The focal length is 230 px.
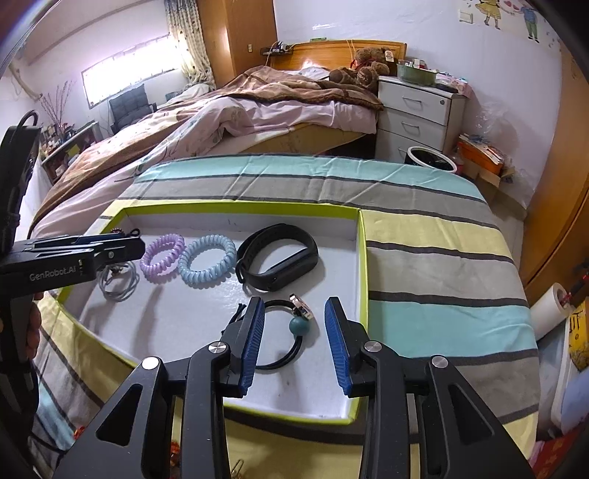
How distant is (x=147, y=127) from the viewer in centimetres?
104.8

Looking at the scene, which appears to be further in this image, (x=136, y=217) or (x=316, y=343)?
(x=136, y=217)

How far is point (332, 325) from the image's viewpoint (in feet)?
0.32

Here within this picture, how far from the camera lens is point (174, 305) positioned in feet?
0.53

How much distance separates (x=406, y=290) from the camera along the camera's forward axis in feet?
0.51

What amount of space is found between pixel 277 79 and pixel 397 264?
5.869ft

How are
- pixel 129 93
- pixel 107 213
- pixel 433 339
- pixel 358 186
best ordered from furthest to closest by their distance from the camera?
pixel 129 93, pixel 107 213, pixel 358 186, pixel 433 339

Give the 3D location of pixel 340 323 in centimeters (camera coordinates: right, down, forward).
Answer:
(2.1, 3.3, 9.3)

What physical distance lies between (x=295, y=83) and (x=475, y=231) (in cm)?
123.8

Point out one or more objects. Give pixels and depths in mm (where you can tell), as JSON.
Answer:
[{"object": "small metal charm", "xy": [301, 306], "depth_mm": 139}, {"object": "black rubber wristband", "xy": [276, 257]}]

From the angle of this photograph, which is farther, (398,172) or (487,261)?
(398,172)

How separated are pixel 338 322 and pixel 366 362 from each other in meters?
0.03

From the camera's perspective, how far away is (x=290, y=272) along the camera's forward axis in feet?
0.52

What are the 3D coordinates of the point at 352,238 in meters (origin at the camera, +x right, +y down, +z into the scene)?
(0.050, -0.007, 0.186)

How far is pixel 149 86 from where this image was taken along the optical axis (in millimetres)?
1742

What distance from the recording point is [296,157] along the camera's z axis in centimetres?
30.8

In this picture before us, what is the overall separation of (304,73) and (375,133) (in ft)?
2.86

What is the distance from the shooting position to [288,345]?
138 mm
